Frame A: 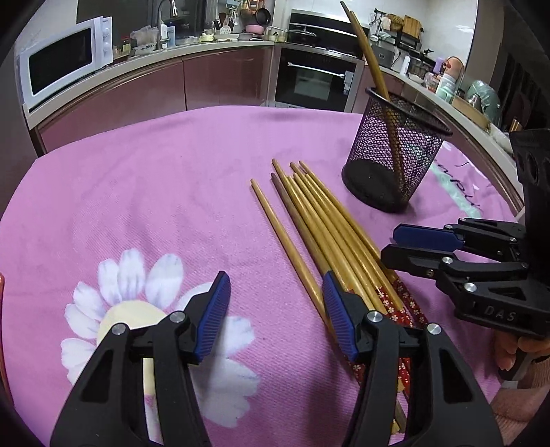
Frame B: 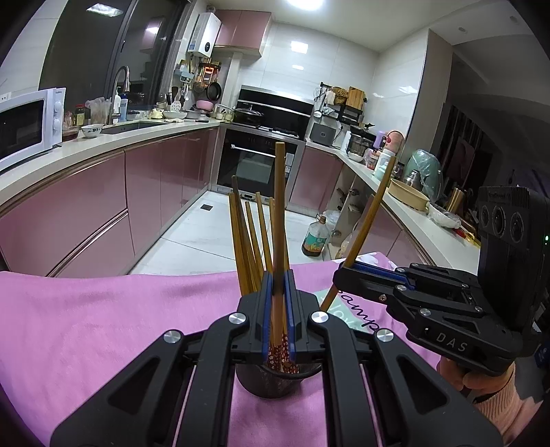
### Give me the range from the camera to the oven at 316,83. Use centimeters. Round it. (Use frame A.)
About 179 centimeters

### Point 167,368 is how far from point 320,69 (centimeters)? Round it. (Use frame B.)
About 278 centimeters

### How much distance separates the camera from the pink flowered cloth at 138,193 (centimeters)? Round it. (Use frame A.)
About 15 centimeters

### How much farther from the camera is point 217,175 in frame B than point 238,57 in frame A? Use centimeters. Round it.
114 centimeters

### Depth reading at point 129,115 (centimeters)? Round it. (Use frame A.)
About 55 centimeters

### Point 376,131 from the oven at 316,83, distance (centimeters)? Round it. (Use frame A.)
About 214 centimeters

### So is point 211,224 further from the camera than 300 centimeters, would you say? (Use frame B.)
No

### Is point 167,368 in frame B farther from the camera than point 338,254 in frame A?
No

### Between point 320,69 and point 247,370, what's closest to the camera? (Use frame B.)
Point 247,370

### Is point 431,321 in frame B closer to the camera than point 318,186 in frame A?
Yes

